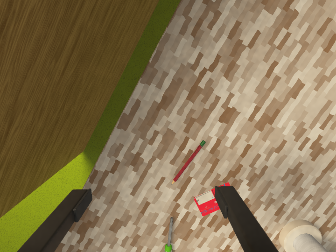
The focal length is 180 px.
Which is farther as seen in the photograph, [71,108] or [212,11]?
[71,108]

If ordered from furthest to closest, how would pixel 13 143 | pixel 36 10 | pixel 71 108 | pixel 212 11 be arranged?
1. pixel 71 108
2. pixel 13 143
3. pixel 36 10
4. pixel 212 11

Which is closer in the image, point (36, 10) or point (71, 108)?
point (36, 10)

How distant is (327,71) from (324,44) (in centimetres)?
5.1

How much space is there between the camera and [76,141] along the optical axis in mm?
1036

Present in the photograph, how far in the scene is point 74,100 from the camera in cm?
72.7

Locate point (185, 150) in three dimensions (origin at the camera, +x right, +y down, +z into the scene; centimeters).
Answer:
(3.8, 5.0, 37.2)

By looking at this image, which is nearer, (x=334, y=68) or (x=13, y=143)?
(x=334, y=68)

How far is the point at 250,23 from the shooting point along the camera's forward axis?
0.325 meters

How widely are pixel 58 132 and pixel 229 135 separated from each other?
69.2 centimetres

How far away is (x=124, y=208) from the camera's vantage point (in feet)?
1.299

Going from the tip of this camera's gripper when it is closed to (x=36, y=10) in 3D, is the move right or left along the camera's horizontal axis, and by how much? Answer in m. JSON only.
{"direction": "left", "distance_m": 0.246}

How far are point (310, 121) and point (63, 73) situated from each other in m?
0.662

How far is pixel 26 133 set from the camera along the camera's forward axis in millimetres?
526

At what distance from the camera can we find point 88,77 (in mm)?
742

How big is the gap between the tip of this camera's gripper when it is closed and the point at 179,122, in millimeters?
225

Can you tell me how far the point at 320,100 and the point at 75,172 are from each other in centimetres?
149.4

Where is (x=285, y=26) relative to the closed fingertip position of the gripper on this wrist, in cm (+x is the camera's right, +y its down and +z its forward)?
(23.0, -23.9, 18.3)

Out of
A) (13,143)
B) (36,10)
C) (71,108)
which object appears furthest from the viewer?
(71,108)

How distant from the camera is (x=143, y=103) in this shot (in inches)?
13.72

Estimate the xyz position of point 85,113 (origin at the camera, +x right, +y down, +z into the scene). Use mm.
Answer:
(-434, -68, 939)

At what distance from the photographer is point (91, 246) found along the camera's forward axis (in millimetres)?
414

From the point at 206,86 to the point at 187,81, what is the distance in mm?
38

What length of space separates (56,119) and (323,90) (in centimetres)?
79.6

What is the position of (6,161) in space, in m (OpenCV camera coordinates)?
(-0.461, 0.100, 0.505)

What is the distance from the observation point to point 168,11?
1.157 meters
